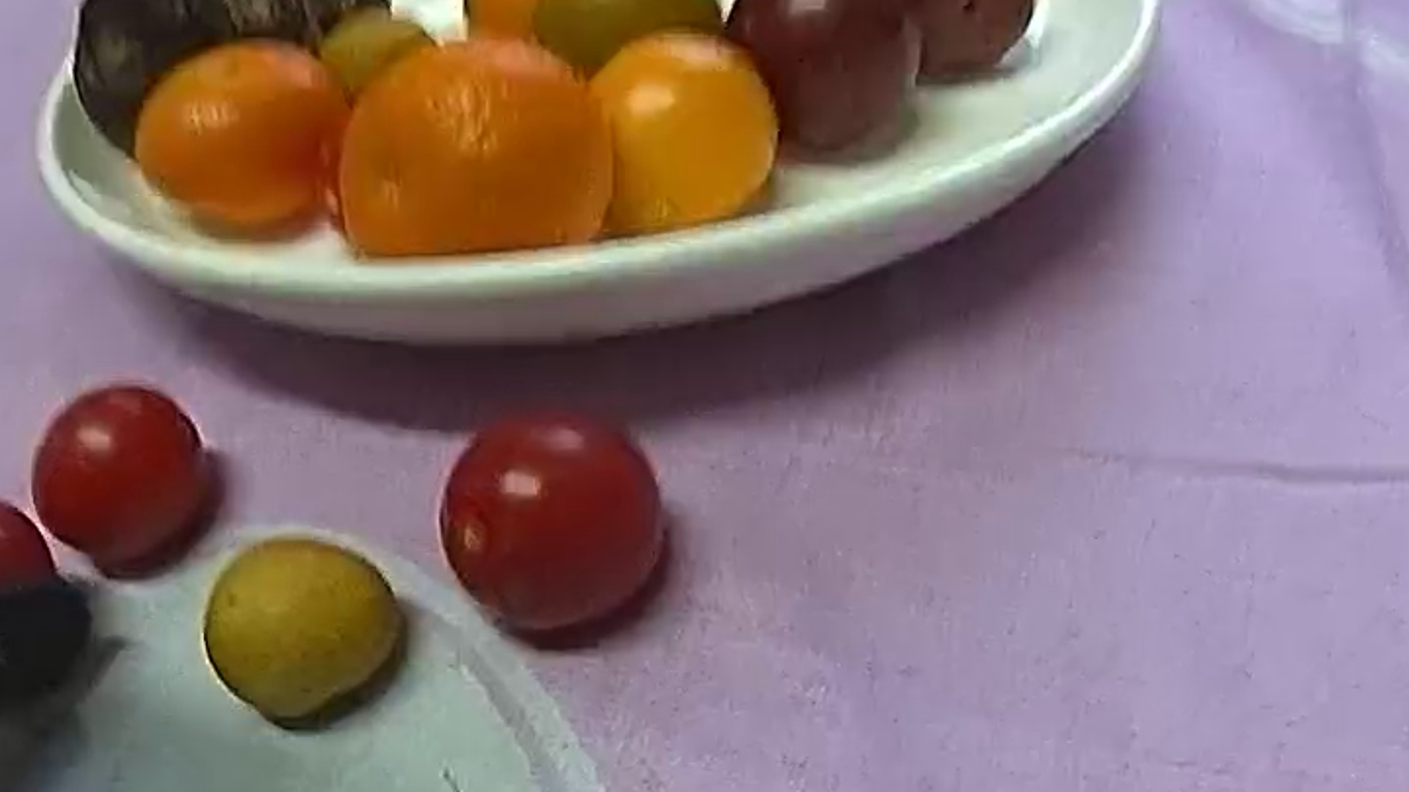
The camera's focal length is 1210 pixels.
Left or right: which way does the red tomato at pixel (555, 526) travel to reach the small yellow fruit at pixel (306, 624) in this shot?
left
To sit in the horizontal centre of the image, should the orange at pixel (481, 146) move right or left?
right
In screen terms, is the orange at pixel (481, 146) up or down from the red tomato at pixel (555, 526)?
up
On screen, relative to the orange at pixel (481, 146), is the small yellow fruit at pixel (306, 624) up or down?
down
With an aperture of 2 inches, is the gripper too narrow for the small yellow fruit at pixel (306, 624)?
no
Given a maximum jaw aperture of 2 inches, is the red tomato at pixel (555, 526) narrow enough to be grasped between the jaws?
yes
